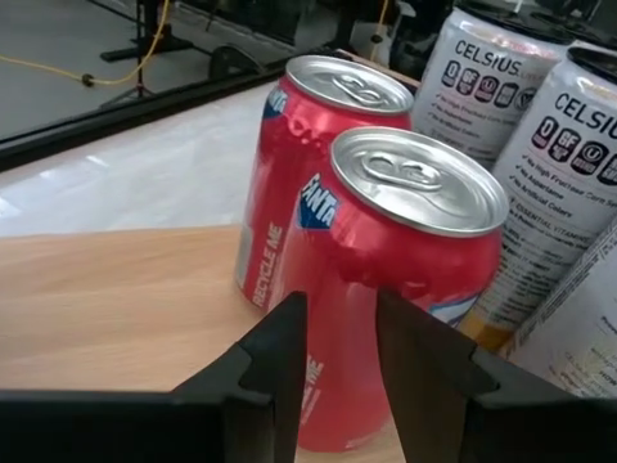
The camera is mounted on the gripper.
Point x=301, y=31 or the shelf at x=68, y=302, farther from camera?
point x=301, y=31

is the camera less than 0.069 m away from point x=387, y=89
no

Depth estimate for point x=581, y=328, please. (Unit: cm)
13.5 cm

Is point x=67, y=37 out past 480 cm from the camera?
no

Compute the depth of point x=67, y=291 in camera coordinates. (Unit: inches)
8.0 in

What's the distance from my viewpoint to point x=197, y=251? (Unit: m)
0.245 m

